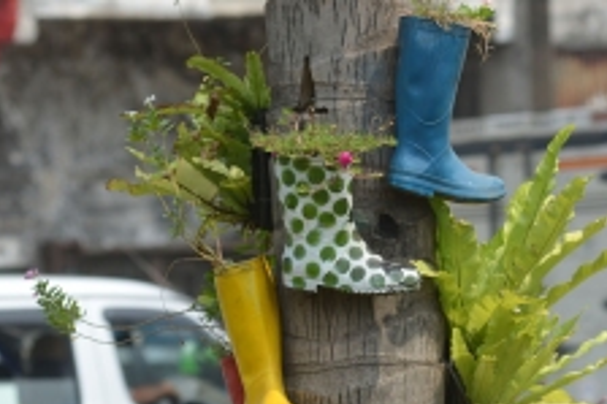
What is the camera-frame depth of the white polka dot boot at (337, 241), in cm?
885.2
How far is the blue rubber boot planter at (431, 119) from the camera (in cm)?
889.0
